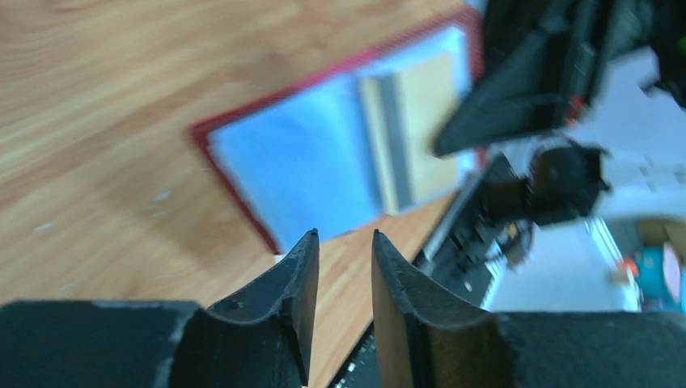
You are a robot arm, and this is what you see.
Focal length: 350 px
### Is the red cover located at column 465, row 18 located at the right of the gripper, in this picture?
yep

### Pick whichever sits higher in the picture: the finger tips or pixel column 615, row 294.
the finger tips

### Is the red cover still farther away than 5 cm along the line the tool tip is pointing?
yep

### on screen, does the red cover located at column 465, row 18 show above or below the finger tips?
above

